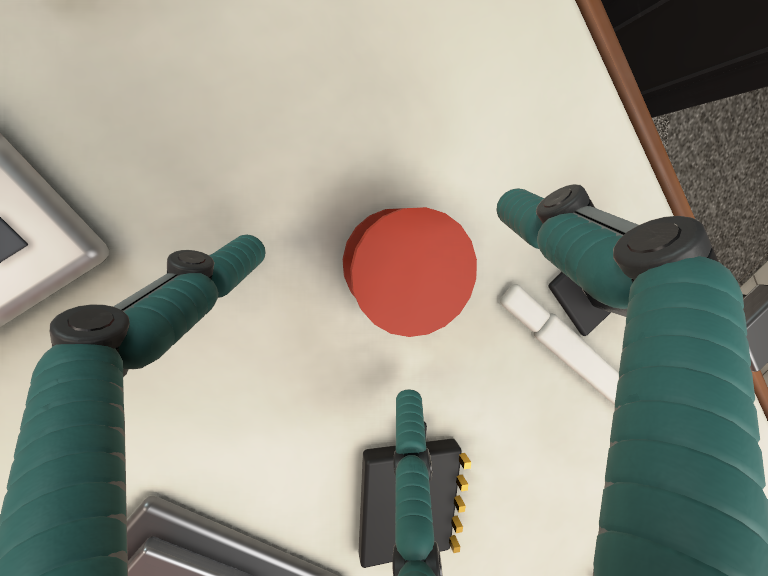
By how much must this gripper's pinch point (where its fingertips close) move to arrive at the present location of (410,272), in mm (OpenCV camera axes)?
(11, -11, -7)

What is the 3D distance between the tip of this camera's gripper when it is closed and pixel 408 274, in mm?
16

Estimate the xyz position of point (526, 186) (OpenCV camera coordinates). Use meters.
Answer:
(0.092, -0.066, 0.209)

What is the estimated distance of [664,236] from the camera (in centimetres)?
6.3

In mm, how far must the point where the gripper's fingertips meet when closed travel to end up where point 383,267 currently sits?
17

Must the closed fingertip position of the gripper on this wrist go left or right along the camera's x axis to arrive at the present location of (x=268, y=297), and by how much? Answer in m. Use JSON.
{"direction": "left", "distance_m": 0.069}

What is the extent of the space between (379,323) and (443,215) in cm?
6.2

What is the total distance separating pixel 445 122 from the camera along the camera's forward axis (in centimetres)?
18.8

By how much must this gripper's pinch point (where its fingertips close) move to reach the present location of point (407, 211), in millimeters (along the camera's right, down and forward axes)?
(9, -40, -14)

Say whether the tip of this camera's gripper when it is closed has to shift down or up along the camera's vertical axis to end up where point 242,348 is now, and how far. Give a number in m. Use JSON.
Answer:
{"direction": "down", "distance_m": 0.032}

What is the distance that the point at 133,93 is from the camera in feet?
0.494

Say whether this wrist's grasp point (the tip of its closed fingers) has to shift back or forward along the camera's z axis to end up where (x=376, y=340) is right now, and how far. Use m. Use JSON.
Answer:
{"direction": "forward", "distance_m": 0.041}

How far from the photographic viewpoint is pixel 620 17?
1.756ft

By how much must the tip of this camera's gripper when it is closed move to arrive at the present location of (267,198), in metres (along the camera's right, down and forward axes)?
(-0.065, -0.052, 0.007)

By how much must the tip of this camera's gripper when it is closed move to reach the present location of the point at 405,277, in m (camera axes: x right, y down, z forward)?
(0.008, -0.009, -0.007)

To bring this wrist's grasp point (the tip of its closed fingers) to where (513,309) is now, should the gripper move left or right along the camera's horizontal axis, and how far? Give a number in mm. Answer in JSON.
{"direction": "right", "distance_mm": 85}

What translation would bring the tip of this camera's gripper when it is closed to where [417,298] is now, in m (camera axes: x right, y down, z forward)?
(0.015, 0.002, -0.003)

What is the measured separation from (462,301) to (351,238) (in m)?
0.071

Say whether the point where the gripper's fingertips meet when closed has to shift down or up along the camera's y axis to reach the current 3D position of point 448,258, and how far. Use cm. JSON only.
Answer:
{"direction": "up", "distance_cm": 1.9}
